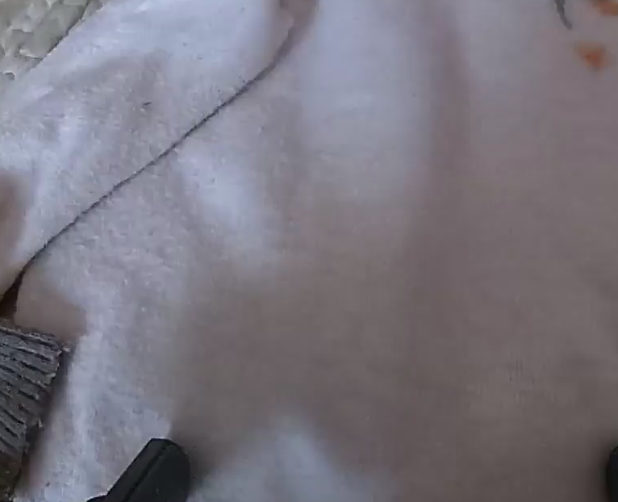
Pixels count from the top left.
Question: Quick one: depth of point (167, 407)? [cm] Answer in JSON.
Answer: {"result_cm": 11.5}

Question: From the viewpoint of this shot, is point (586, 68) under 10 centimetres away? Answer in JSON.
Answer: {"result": false}

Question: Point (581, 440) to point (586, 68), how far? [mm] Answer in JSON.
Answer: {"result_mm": 140}

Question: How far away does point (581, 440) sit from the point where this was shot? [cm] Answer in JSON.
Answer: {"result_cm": 9.7}

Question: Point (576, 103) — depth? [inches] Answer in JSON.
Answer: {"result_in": 6.0}

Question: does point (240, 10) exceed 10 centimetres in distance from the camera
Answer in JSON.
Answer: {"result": true}

